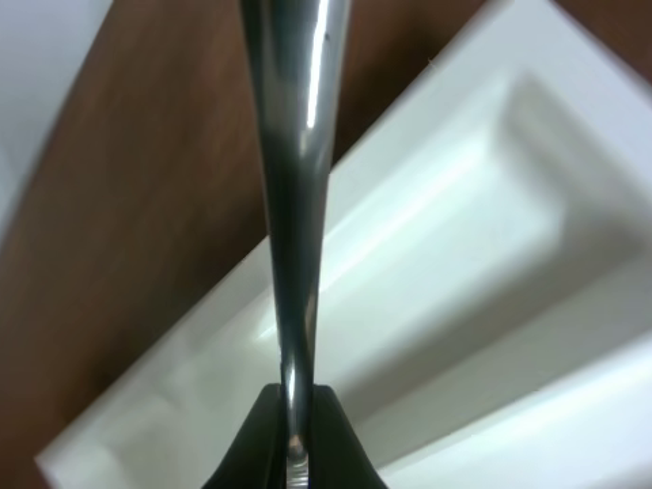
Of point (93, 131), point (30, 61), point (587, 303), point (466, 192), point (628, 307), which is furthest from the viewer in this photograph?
point (93, 131)

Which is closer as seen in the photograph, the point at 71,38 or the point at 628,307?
the point at 628,307

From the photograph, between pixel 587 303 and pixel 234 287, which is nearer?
pixel 587 303

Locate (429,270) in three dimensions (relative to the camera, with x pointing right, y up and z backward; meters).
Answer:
(0.051, -0.013, -0.223)

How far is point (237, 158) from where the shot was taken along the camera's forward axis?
10.46 inches

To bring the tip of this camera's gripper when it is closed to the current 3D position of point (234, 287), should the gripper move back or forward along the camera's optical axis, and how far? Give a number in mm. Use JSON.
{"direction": "forward", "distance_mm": 124}

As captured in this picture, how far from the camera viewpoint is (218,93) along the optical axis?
0.867 feet

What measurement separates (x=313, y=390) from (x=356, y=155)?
115mm

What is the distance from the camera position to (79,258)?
1.144 ft

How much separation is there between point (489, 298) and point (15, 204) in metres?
0.40

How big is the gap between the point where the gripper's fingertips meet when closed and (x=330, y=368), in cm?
16.5

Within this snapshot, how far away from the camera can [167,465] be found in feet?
1.01

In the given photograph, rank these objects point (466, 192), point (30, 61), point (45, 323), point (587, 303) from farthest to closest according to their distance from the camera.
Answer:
point (45, 323) → point (30, 61) → point (466, 192) → point (587, 303)

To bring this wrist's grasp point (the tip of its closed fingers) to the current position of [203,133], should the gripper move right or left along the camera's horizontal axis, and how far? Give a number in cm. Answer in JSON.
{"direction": "left", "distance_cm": 7.1}

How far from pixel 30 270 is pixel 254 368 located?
0.831ft

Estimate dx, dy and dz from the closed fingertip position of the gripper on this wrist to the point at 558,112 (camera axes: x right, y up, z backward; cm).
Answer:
(8.4, 7.9, -5.7)

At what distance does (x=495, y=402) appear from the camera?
0.18 metres

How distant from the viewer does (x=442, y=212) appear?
0.711 feet

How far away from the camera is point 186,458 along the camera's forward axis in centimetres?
30.4

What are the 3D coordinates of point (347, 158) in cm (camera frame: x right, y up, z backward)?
(0.8, 3.5, -18.2)

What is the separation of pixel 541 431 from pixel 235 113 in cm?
23.3

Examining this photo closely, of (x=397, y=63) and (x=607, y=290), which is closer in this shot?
(x=607, y=290)

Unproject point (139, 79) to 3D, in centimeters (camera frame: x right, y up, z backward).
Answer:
(-12.7, 11.3, -29.0)

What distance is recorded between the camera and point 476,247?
0.21 m

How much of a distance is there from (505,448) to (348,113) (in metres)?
0.19

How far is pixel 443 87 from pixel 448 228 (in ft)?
0.25

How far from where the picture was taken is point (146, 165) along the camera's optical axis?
29.9 centimetres
